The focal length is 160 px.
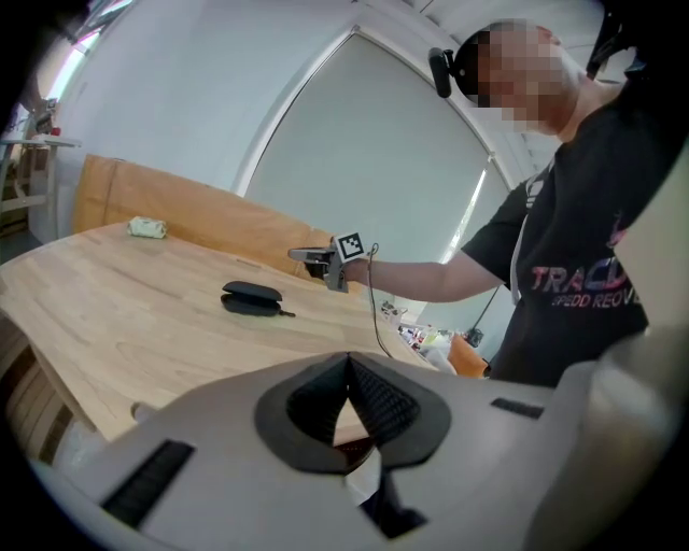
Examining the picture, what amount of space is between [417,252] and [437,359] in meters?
0.93

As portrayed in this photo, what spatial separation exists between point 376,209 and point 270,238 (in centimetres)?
71.4

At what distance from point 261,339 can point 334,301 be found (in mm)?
414

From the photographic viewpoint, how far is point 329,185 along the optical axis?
3.023 ft

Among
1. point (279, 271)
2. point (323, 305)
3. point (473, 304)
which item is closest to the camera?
point (323, 305)

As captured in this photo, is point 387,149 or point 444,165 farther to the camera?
point 444,165

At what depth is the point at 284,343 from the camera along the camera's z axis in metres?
0.36

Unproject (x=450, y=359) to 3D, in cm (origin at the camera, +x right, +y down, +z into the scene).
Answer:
(81.8, 67.7, 104.3)

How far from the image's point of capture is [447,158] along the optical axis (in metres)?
1.04

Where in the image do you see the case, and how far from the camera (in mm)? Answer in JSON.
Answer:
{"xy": [255, 299], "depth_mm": 401}

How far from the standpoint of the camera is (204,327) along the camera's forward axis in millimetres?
277

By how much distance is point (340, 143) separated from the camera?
2.744 feet

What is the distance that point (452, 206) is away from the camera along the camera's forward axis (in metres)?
1.22

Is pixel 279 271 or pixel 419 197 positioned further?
pixel 419 197

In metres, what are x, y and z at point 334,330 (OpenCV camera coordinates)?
(-0.035, 0.189, 0.511)

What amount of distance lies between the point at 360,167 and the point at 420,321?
1577 mm

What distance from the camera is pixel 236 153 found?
55.6 cm

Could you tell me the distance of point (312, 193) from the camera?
35.83 inches
